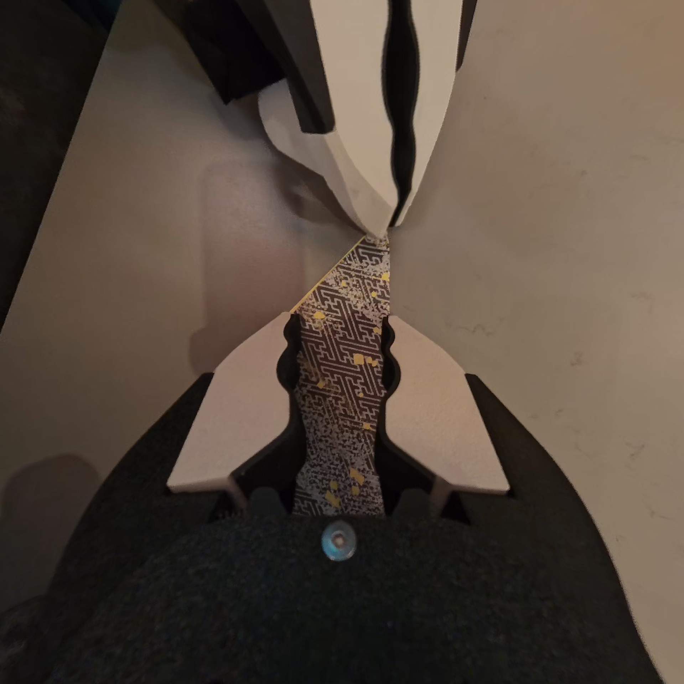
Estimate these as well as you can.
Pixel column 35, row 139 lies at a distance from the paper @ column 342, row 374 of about 18.5 cm.
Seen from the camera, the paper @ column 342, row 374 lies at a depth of 14.6 cm.
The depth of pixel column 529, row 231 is 14.6 cm.
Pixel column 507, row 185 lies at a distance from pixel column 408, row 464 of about 14.9 cm.
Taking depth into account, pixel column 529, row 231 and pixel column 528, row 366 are 6.9 cm apart.
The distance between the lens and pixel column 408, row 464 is 6.6 cm.
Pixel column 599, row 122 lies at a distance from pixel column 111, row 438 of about 29.3 cm.
